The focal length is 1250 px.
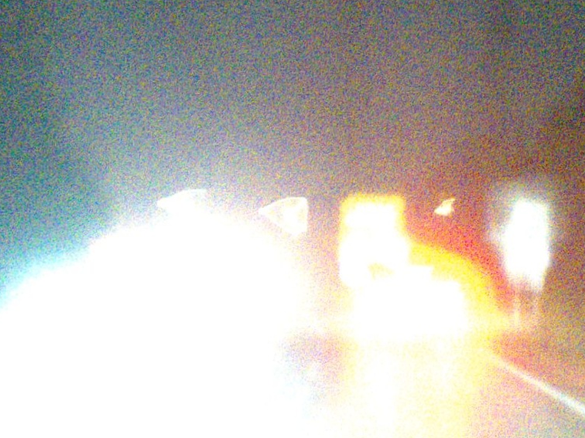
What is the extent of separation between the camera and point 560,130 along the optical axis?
35.3 metres

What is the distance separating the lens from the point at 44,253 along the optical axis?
39104mm

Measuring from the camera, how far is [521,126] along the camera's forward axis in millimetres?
35462

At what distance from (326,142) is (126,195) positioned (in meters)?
16.1

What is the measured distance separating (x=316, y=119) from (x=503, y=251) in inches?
1804

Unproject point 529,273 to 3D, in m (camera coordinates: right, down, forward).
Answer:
(6.80, 1.50, 35.47)

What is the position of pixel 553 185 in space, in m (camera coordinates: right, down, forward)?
(7.47, -0.95, 35.37)

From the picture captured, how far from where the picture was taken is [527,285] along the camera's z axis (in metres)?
35.5

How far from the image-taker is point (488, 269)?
35.7 metres

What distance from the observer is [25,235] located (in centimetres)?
3863

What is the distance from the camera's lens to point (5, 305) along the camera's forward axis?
1394 inches

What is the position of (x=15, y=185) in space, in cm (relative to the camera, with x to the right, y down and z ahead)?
(-877, -100, 4174)

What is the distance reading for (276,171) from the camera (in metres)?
80.8

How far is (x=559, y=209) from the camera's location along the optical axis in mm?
35389
